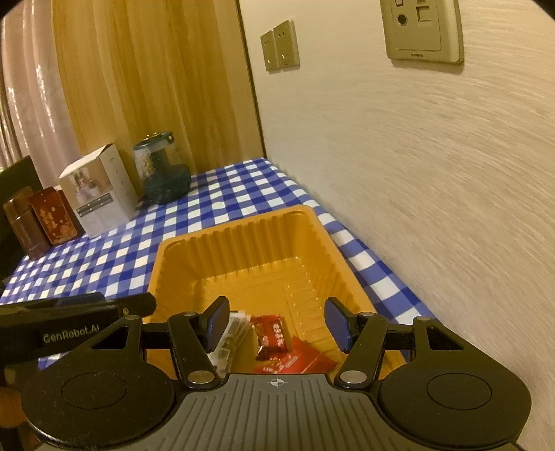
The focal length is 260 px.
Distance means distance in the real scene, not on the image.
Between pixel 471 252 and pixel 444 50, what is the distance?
167 mm

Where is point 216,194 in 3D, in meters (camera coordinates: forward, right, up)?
(0.575, -0.136, 0.102)

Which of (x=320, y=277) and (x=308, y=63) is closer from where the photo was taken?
(x=320, y=277)

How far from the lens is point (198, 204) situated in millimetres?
556

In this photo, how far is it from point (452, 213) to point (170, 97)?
2.157ft

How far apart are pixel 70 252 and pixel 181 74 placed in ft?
1.741

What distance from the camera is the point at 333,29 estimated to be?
0.234 metres

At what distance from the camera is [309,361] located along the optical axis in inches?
8.22

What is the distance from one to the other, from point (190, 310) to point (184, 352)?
0.261 metres

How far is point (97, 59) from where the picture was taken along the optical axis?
0.418 metres

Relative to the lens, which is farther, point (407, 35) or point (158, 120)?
point (158, 120)

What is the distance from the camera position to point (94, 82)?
0.447 m

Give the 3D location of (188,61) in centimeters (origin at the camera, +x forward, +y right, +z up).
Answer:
(51.8, -22.3, 45.4)

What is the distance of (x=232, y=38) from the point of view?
51.8 cm

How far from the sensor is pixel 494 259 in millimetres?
153

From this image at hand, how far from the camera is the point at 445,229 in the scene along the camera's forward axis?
0.203m

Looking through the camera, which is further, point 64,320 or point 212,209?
point 212,209

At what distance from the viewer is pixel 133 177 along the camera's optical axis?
0.627 meters

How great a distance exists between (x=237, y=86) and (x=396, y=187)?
543 millimetres

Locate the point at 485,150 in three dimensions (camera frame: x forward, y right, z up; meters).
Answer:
(0.134, 0.152, 0.065)

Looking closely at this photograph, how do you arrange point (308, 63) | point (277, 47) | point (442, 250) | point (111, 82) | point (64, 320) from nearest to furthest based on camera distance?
1. point (64, 320)
2. point (442, 250)
3. point (308, 63)
4. point (277, 47)
5. point (111, 82)

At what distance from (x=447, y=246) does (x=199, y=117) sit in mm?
638

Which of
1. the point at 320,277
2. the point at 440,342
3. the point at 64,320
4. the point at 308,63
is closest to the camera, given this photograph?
the point at 440,342
